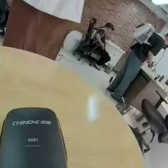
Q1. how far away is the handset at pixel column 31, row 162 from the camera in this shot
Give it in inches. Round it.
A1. Its depth is about 3 inches.

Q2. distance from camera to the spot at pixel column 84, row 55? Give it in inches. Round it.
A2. 135 inches or so.

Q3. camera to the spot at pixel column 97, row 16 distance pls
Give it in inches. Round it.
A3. That's 143 inches.

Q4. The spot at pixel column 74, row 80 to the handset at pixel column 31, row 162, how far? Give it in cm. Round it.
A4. approx 27 centimetres

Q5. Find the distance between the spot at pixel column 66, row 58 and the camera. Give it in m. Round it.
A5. I'd say 2.90 metres.

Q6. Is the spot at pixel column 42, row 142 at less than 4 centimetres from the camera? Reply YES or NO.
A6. NO

